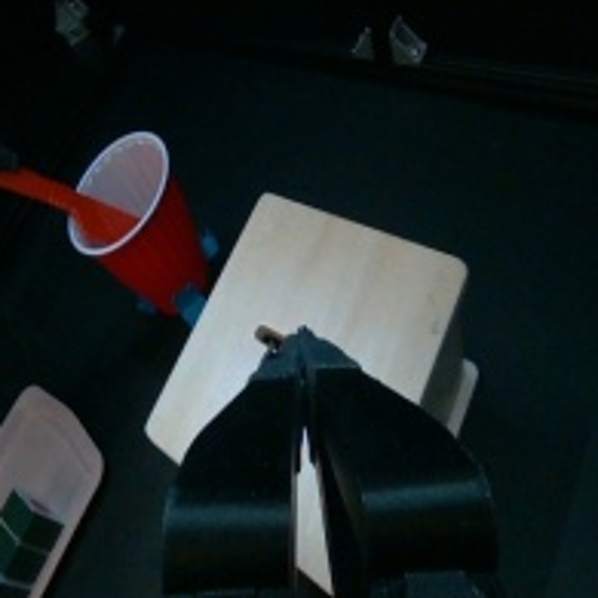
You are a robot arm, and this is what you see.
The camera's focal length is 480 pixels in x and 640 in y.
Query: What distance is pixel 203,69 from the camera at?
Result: about 635 mm
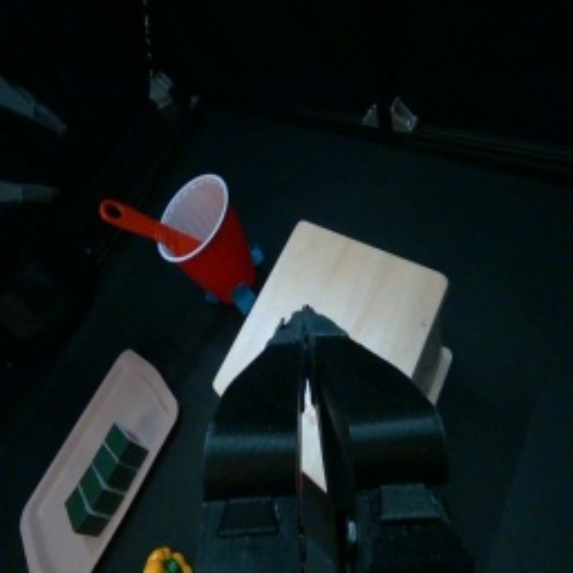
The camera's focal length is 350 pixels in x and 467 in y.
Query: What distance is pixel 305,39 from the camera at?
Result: about 484 mm
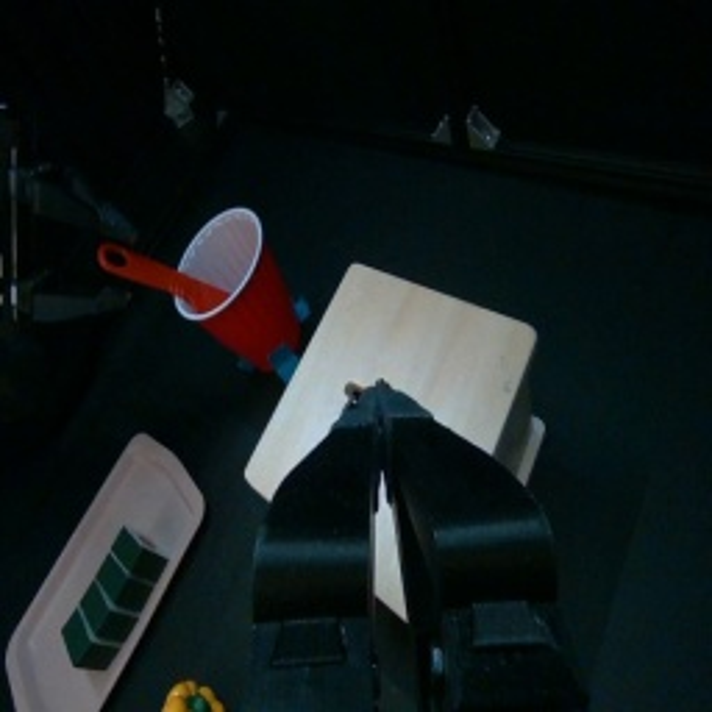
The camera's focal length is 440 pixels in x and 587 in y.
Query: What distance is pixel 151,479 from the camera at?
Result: about 496 mm
